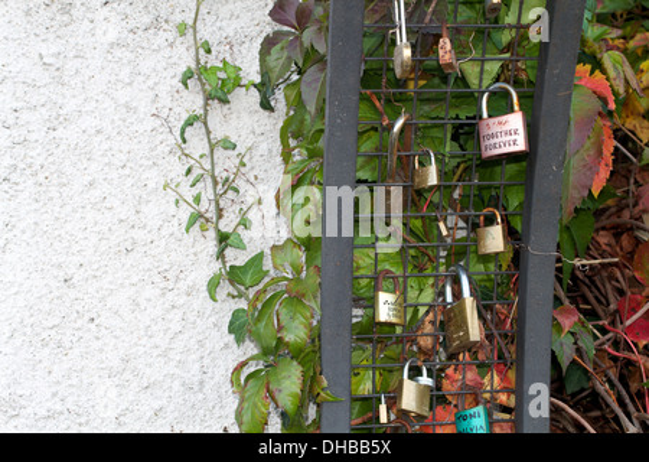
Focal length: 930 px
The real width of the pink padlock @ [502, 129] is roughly 1.8 inches.
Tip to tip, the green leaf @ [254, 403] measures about 2.5 inches.
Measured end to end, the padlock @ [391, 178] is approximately 3.8 inches.
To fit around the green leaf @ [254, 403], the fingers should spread 1.2 inches.
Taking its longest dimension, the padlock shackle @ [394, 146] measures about 2.6 inches.
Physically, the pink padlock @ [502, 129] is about 2.7 inches in length.
